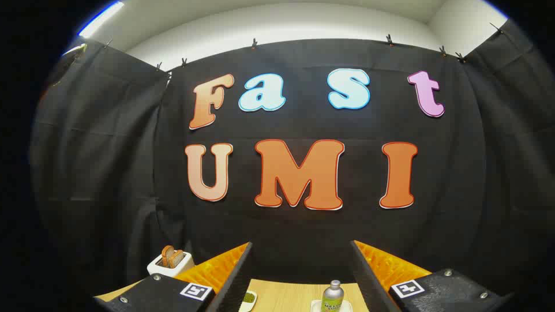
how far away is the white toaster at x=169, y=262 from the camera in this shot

approximately 46.2 cm

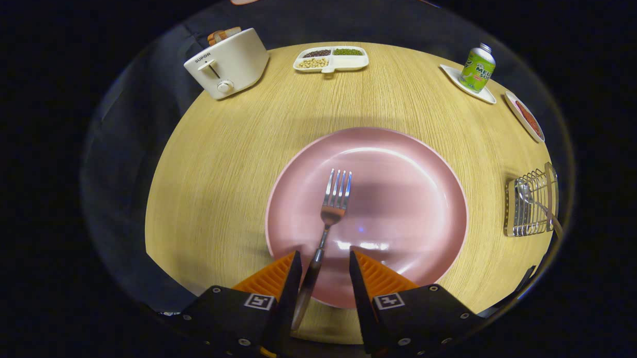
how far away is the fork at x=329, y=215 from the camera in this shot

approximately 16.9 cm

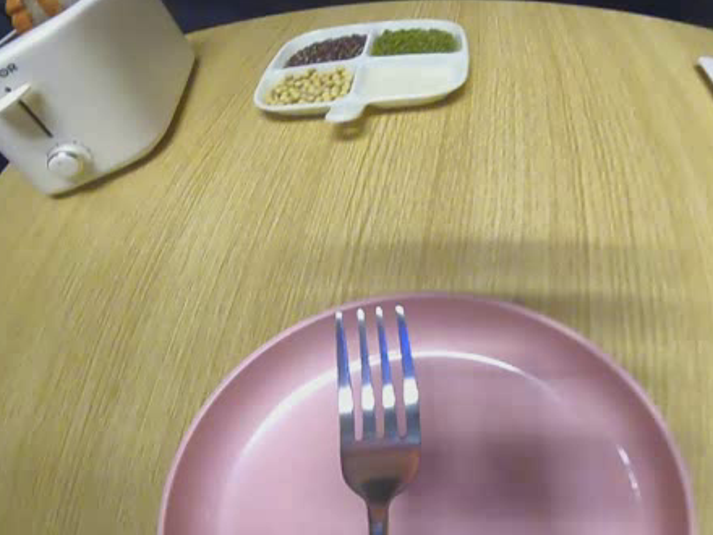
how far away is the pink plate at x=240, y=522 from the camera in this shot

approximately 19.3 cm

